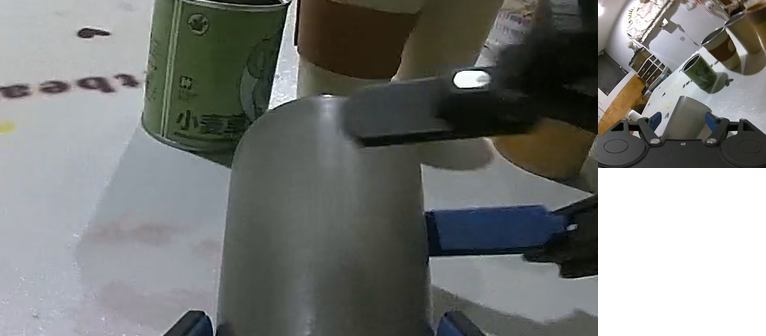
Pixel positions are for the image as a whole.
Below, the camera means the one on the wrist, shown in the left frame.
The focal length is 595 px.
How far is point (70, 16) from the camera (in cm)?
44.9
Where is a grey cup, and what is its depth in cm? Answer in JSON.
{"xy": [328, 283], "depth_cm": 12.5}
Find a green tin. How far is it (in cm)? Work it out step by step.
Pixel: (216, 72)
Endpoints: (148, 51), (272, 77)
Span in pixels = √((272 − 148)² + (77 − 51)²) = 127 px
Real span ≈ 6.6 cm
Depth = focal length × real span / span in pixels = 595 × 6.6 / 127 = 30.9 cm
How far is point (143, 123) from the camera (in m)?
0.31
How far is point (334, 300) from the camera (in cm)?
12.2
